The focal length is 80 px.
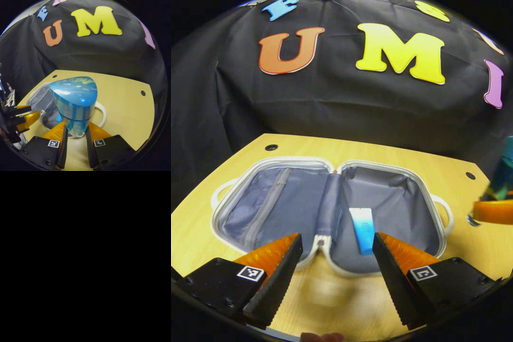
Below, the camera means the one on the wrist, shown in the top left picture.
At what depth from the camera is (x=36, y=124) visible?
1.050 feet

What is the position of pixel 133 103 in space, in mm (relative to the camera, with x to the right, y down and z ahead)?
(274, 105, 366)

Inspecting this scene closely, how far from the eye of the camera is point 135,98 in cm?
39.1

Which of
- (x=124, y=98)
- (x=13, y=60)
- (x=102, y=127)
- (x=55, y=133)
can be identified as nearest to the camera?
(x=55, y=133)

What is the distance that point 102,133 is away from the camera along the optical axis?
0.09 m

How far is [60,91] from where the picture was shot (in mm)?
59

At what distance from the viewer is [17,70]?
0.68m

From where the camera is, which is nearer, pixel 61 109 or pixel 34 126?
pixel 61 109

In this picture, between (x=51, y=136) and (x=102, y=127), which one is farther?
(x=102, y=127)

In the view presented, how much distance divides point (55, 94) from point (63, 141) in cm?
6.6

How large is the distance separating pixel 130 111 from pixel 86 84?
0.38 m

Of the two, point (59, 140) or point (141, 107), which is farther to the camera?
point (141, 107)

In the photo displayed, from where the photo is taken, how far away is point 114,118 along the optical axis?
1.053 feet

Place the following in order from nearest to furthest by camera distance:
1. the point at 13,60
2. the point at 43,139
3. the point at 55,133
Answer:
the point at 43,139
the point at 55,133
the point at 13,60

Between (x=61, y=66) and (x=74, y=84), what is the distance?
29.71 inches

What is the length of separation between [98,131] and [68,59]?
73.1 cm

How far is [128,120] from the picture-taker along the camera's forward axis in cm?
29.3

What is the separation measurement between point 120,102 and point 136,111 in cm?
11.6

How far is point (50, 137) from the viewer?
7.0cm

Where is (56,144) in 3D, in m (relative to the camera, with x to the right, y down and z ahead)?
(-0.027, 0.069, 0.054)

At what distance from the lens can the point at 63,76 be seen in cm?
72.1

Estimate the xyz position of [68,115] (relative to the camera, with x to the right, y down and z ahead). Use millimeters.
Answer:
(-15, 32, 66)
